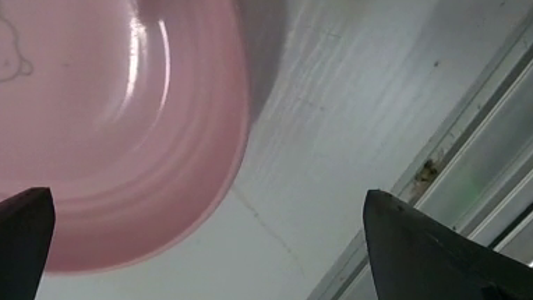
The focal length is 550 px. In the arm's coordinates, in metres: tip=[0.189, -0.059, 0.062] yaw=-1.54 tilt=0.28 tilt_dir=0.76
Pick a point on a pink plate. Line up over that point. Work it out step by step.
Pink plate: at (2, 17)
Spot straight below the gripper: (230, 125)
Gap right in the picture ≈ -0.081 m
Gap up in the picture ≈ 0.025 m
Picture right, in the arm's axes = (cos(yaw), sin(yaw)) = (cos(-1.54), sin(-1.54)) = (0.031, -1.000)
Picture up, in the arm's axes = (-sin(yaw), cos(yaw)) = (1.000, 0.031)
Move = gap right · picture right + gap up · picture up = -0.081 · (0.031, -1.000) + 0.025 · (1.000, 0.031) = (0.022, 0.082) m
Goal = tip + move = (0.189, -0.059) + (0.022, 0.082) = (0.211, 0.023) m
Distance to move = √(0.022² + 0.082²) = 0.085 m
Lined up before the move (within 0.02 m)? 0.085 ≥ 0.02, so no
